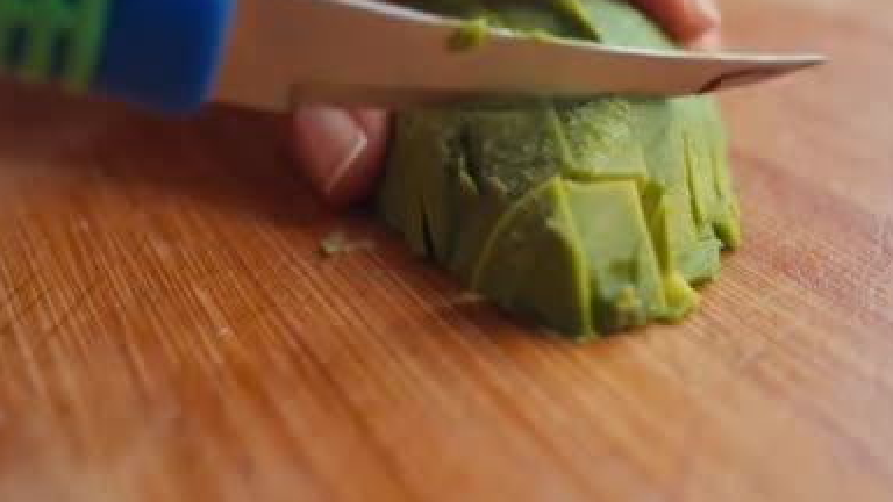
Checking: how far is the metal knife blade at (426, 61) from my camera right now in cm? Answer: 24.6 centimeters
Identify whichever of the knife handle at (80, 3) and the avocado at (529, 156) lies farther from the camera. Answer: the avocado
How long is the metal knife blade at (426, 61) in cm? Answer: 9.0 centimeters
